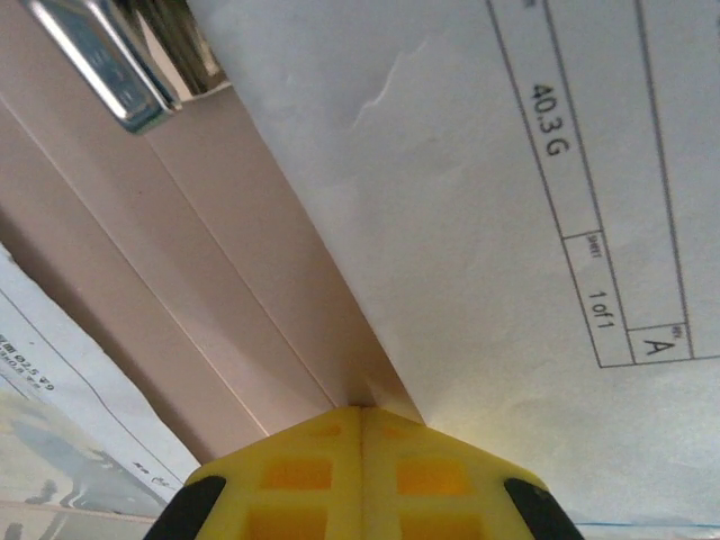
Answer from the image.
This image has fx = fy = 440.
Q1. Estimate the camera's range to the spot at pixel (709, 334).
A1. Around 60 millimetres.

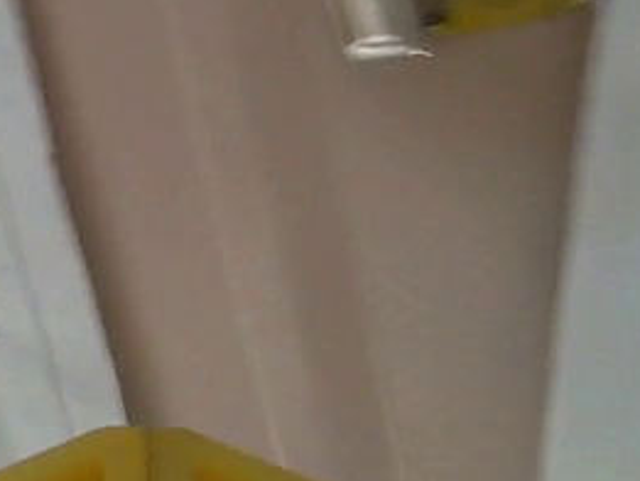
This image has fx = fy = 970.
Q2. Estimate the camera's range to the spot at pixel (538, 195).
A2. Around 131 millimetres.

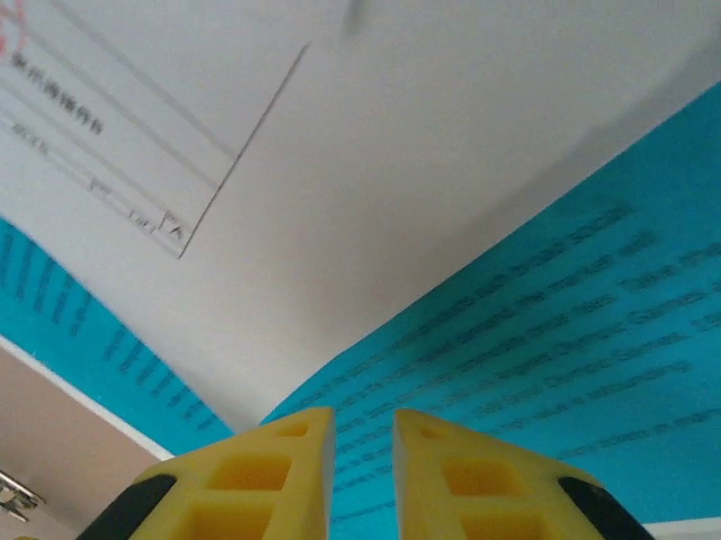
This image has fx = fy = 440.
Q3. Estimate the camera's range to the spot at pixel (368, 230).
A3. Around 78 millimetres.

